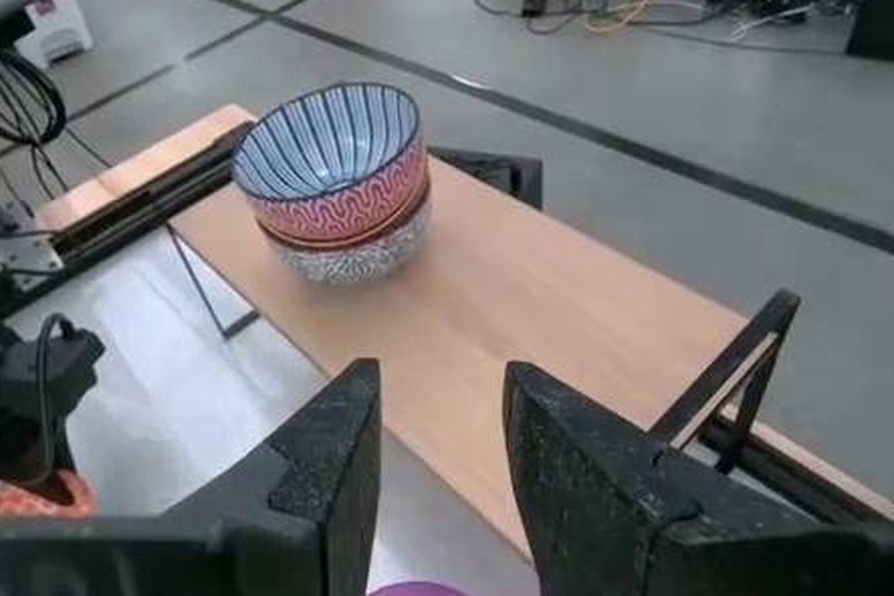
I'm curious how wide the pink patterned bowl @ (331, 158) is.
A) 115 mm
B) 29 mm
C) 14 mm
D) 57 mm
A
